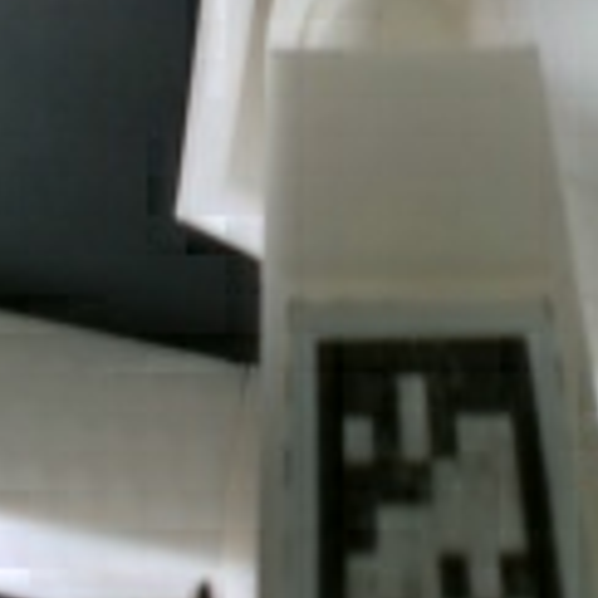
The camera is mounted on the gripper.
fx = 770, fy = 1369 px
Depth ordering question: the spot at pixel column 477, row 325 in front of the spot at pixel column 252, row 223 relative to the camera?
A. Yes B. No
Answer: A
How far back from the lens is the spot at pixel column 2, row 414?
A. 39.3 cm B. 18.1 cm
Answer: B
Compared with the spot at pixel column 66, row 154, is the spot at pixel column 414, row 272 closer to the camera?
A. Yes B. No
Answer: A
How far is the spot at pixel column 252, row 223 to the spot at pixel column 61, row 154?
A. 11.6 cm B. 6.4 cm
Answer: B
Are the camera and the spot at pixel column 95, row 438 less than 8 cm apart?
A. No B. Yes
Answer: A
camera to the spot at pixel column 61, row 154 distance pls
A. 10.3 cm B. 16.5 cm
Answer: B
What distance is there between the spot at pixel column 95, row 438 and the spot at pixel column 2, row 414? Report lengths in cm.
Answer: 2.1 cm
